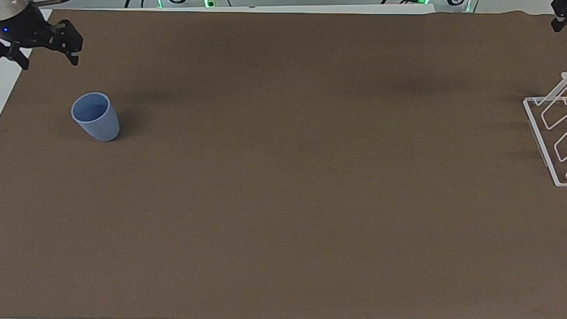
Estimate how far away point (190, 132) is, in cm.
101.0
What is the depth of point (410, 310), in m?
0.791
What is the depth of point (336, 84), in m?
1.100
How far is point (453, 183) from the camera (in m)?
0.942
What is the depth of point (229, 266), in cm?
83.8
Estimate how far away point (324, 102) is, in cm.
106.7
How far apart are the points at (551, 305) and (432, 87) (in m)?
0.527
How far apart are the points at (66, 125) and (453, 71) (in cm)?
95.9
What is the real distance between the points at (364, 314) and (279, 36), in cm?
71.9
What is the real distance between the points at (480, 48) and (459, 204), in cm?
46.3
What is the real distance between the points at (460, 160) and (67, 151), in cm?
88.6
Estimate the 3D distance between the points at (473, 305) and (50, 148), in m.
0.947
